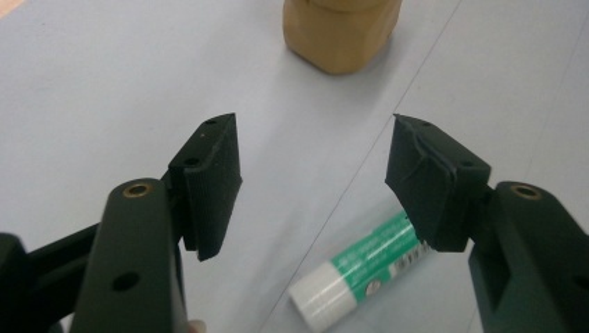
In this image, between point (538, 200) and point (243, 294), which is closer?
point (538, 200)

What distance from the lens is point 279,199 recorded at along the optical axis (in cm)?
18.4

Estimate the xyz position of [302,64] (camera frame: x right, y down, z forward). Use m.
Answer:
(0.005, -0.075, 0.221)

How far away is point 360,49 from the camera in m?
0.192

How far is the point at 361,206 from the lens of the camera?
7.17 inches

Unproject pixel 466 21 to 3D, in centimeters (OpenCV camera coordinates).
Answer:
(13.6, -11.5, 23.7)

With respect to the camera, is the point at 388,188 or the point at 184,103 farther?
the point at 184,103

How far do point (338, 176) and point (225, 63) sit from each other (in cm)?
11.8

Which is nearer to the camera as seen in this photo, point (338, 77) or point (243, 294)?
point (243, 294)

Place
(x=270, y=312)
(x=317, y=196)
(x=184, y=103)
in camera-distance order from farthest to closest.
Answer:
(x=184, y=103)
(x=317, y=196)
(x=270, y=312)

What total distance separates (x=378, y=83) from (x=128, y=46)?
0.189m

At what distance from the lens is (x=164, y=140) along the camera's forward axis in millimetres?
198

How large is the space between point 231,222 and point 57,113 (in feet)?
0.480

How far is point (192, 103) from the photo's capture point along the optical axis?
20.9 cm

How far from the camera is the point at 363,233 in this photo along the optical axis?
17.6cm

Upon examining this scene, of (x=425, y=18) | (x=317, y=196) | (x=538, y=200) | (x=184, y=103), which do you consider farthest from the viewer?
(x=425, y=18)

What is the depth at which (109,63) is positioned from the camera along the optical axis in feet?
0.727

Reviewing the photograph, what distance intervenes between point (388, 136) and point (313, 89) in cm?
6.2

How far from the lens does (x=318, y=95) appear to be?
0.211 metres

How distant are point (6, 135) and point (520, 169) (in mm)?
336

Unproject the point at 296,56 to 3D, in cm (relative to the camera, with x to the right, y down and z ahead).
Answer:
(0.1, -8.2, 22.4)

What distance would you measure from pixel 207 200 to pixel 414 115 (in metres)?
0.169

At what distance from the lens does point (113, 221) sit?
2.60 inches
